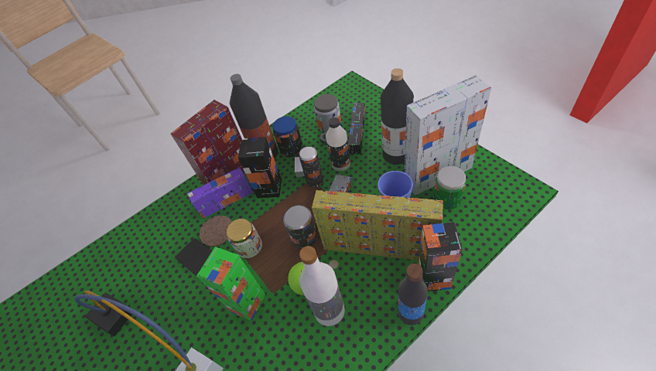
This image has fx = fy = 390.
depth reading for the box at (439, 255) ... 80.2 cm
sensor-to-bottle at (412, 296) distance ... 78.8 cm
farther from camera (point (248, 229) vs point (269, 137)) ... point (269, 137)
measured depth of point (432, 185) ... 113.0 cm
proximity winner point (137, 257) vs point (290, 49) ... point (137, 257)
point (421, 174) depth value ... 105.7 cm
